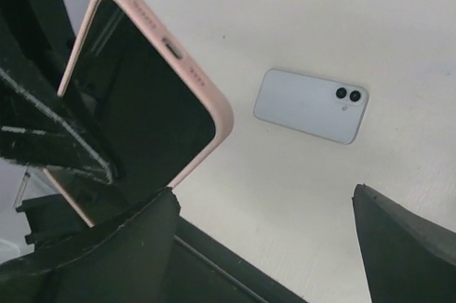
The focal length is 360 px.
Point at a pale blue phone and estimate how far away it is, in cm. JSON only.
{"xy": [311, 105], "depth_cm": 45.6}
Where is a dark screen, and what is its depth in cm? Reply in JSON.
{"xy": [137, 100], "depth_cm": 17.0}
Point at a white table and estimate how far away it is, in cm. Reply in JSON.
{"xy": [416, 26], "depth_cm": 41.3}
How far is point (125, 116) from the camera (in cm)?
18.2
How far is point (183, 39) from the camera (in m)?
0.589
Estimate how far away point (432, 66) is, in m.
0.398
